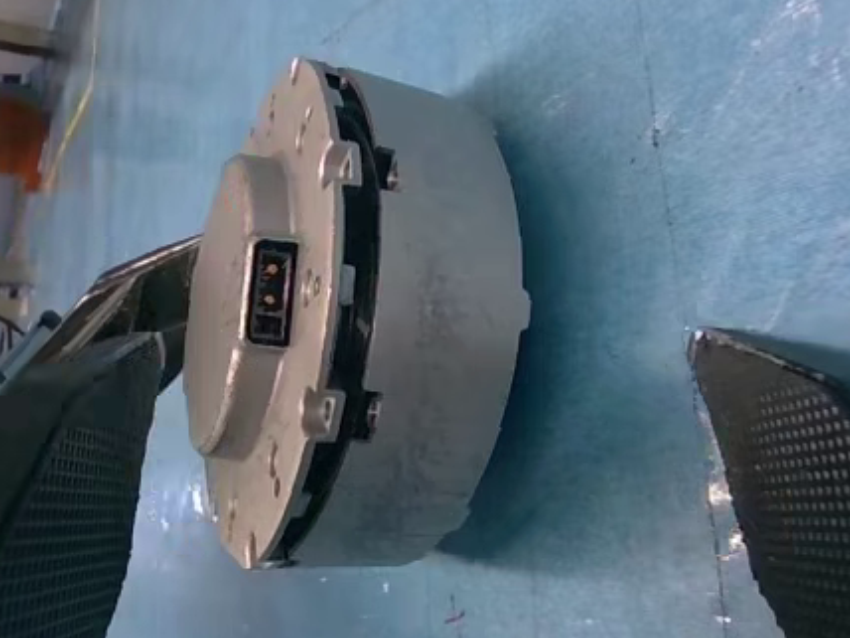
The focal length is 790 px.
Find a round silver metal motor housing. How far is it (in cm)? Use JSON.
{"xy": [358, 313], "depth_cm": 11.7}
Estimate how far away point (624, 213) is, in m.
0.12
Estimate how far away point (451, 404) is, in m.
0.12
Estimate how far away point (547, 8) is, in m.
0.15
